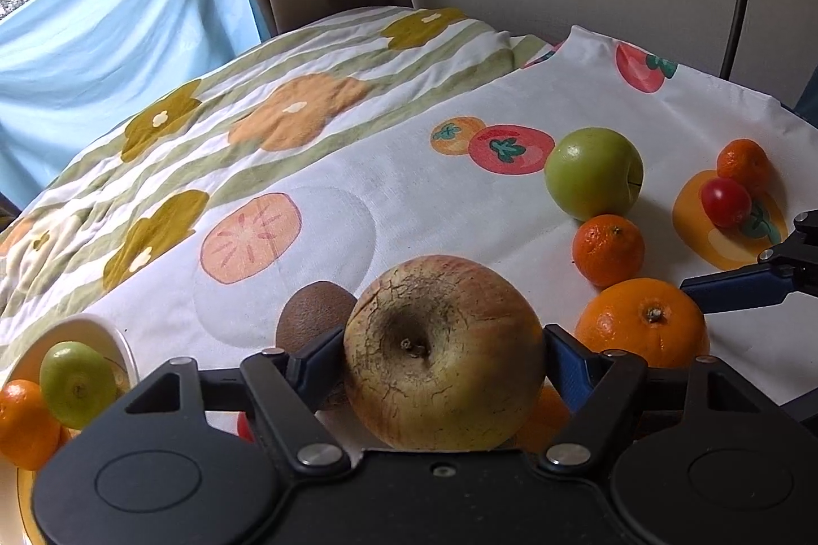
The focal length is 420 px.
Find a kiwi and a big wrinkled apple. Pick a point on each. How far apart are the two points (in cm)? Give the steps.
Kiwi: pixel (312, 313), depth ~ 17.8 cm
Big wrinkled apple: pixel (444, 351), depth ~ 12.0 cm
Gap in the image plane ~ 5.9 cm
Depth gap = 17.8 - 12.0 = 5.8 cm
Distance = sqrt(gap in the image plane**2 + depth gap**2) = sqrt(5.9**2 + 5.8**2) = 8.3 cm
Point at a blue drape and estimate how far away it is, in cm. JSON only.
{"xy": [113, 33], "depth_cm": 94.8}
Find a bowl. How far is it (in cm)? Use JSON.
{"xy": [121, 347], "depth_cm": 17.7}
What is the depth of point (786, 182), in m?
0.207
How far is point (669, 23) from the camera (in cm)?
66.9
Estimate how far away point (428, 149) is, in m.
0.305
